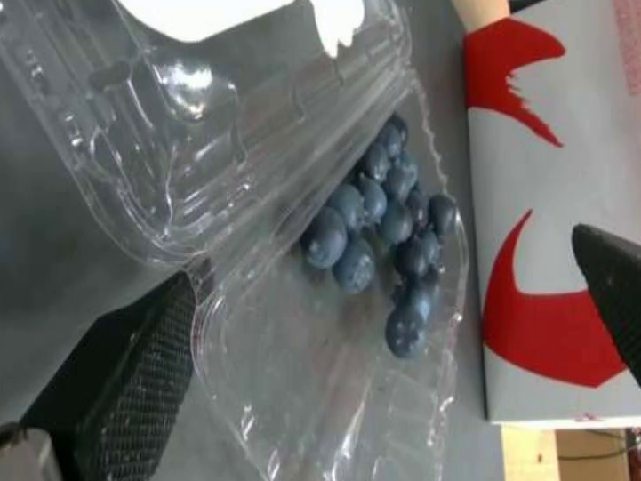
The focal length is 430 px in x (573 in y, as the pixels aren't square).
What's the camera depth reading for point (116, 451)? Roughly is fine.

Roughly 8cm.

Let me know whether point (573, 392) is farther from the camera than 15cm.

Yes.

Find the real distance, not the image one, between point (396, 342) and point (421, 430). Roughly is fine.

Roughly 6cm.

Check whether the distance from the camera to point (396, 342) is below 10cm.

No.

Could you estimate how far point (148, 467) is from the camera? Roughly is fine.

Roughly 9cm.

